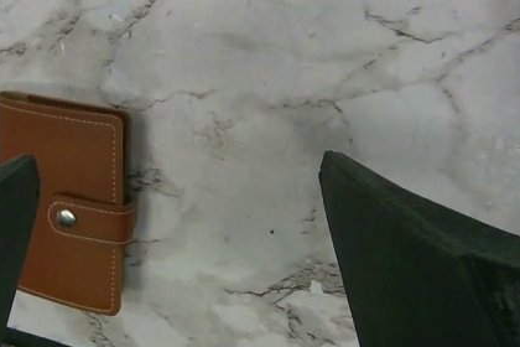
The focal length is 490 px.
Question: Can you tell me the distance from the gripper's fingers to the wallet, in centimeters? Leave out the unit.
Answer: 9.1

